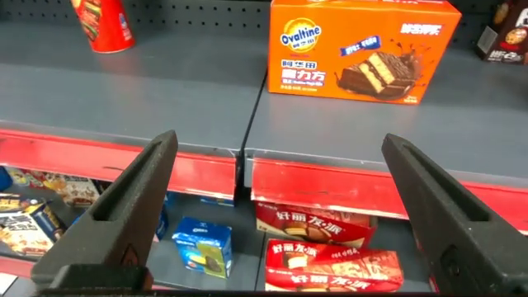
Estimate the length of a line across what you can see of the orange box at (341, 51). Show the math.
Real size ≈ 17.8 cm
Opposite edges: (269, 51), (443, 51)
Apparent size = 443 - 269 = 174 px
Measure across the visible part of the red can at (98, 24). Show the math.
Real size ≈ 6.2 cm
Opposite edges: (83, 29), (125, 16)
Apparent size = √((125 - 83)² + (29 - 16)²) = 44 px
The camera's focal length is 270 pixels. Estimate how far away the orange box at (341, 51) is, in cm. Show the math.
Depth = focal length × real size / apparent size = 270 × 17.8 / 174 = 27.6 cm
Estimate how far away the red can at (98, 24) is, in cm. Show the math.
Depth = focal length × real size / apparent size = 270 × 6.2 / 44 = 38.0 cm
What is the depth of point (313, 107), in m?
0.32
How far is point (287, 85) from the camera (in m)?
0.33
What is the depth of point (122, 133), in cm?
27.6
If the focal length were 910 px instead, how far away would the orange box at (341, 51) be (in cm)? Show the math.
Depth = focal length × real size / apparent size = 910 × 17.8 / 174 = 93.1 cm
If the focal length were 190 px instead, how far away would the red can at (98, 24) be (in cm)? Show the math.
Depth = focal length × real size / apparent size = 190 × 6.2 / 44 = 26.8 cm
